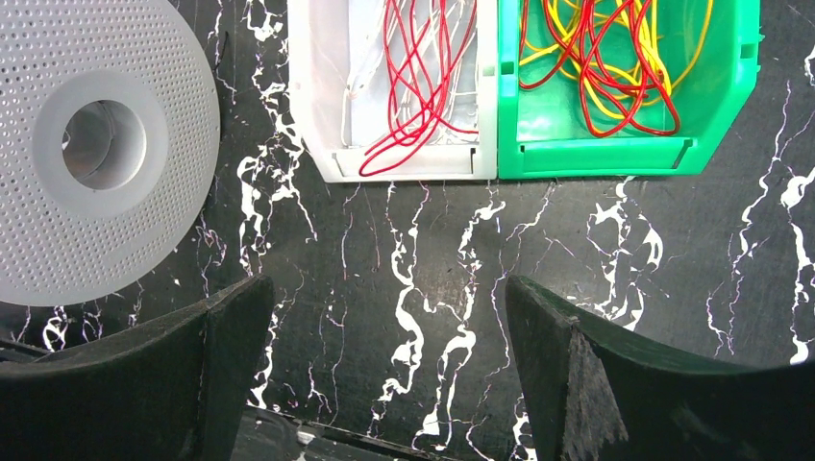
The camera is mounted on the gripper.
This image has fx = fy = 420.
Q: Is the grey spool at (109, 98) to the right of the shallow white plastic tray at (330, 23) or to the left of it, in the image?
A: left
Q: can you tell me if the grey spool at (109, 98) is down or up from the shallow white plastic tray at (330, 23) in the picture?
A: down
